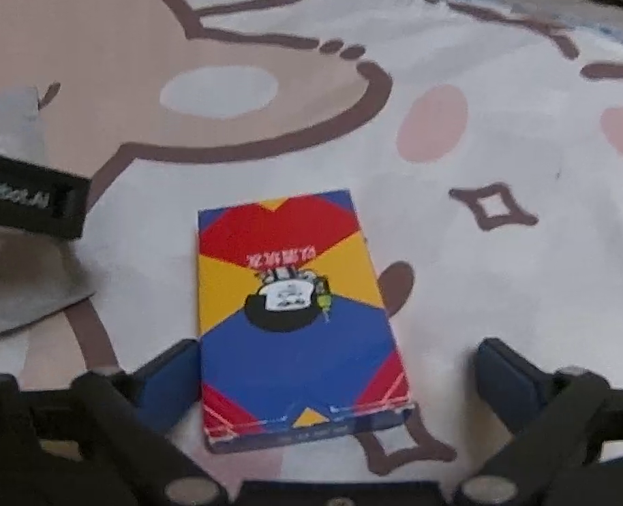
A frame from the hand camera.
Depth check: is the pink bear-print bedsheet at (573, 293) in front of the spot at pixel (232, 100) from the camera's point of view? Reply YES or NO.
YES
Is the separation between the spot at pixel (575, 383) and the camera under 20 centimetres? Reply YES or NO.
YES
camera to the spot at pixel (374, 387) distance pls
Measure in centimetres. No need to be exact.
14
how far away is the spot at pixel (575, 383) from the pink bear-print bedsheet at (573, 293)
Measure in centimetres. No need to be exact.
9
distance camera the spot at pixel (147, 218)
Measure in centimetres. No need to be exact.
20
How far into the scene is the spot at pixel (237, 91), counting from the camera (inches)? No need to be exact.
10
